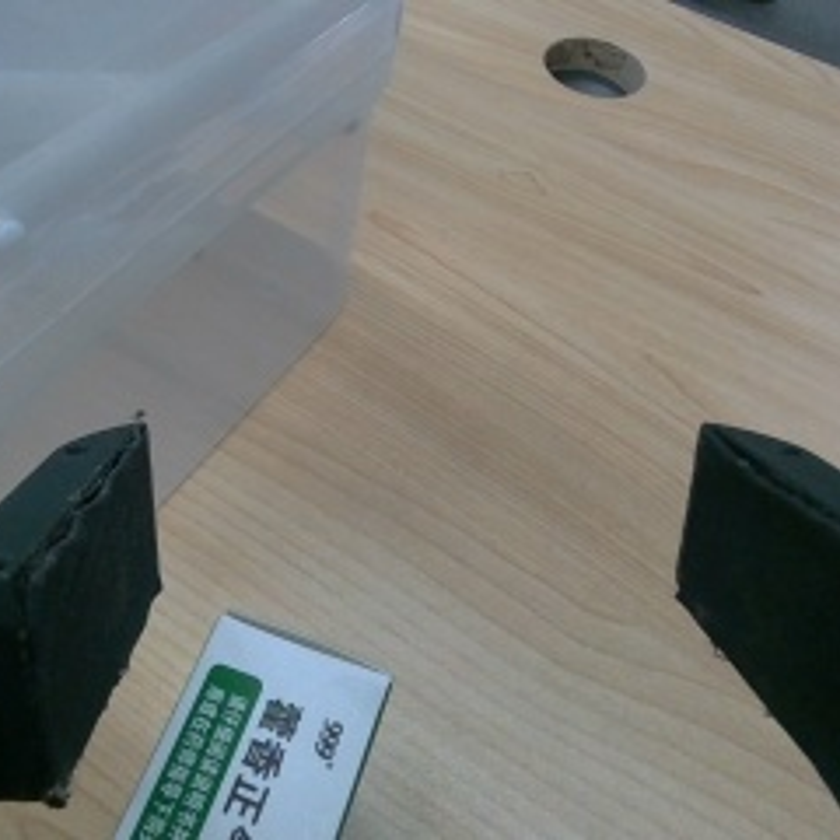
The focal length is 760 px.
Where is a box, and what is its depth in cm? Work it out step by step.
Location: (253, 775)
Opposite edges: (171, 724), (350, 793)
Size in the image = √((350 − 171)² + (793 − 724)²) = 192 px
Physical size ≈ 2.6 cm
Depth = focal length × physical size ÷ size in the image = 760 × 2.6 ÷ 192 = 10.3 cm
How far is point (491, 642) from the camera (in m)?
0.208
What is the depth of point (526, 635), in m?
0.210
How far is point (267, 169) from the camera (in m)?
0.165
